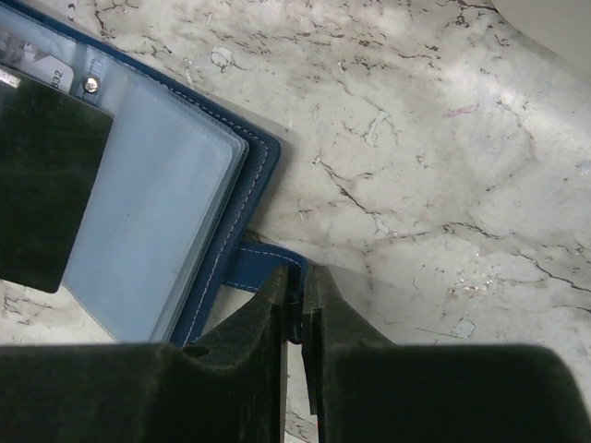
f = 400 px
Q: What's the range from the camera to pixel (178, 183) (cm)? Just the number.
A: 14.3
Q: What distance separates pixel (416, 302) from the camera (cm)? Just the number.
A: 14.4
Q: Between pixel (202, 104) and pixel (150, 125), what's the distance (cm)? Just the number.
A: 2.0
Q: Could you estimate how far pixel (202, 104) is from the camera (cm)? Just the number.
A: 14.2
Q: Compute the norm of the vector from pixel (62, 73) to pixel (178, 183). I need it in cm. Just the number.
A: 5.9
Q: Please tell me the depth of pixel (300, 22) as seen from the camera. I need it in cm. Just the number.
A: 13.1
